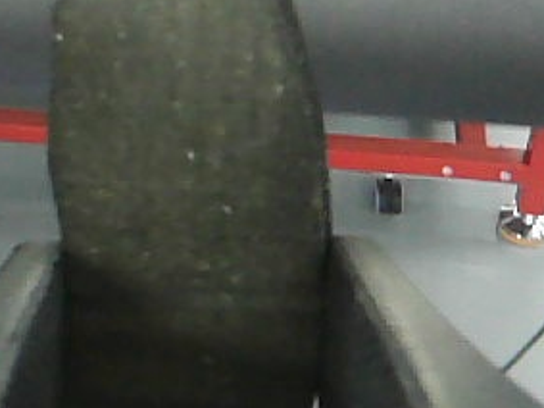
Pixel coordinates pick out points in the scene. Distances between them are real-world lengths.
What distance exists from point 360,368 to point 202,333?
23 millimetres

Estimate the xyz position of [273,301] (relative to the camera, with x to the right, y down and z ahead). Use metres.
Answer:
(0.000, 0.012, 0.124)

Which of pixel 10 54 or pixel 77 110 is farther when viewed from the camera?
pixel 10 54

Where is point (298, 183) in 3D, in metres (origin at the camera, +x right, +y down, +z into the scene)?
(0.003, -0.003, 0.119)

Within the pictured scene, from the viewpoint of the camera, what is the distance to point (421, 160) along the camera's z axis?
5.209 ft

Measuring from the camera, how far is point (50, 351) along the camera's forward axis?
0.378ft

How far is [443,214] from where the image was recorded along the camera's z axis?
1695 mm

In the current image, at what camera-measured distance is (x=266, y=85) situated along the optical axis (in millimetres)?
115

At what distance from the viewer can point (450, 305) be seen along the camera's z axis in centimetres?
155.3

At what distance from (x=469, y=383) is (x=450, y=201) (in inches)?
65.00

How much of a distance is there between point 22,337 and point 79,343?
25 mm

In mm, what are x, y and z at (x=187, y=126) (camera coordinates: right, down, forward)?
(-10, -9, 116)

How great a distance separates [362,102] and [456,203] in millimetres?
1141

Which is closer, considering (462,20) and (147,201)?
(147,201)

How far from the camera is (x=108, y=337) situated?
0.125 meters

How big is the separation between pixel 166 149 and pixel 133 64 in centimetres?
1.1

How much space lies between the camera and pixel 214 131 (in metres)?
0.116

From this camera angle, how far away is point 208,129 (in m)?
0.116

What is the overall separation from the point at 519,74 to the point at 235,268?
507mm

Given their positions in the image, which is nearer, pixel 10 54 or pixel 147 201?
pixel 147 201

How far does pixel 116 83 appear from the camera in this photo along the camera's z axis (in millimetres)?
113
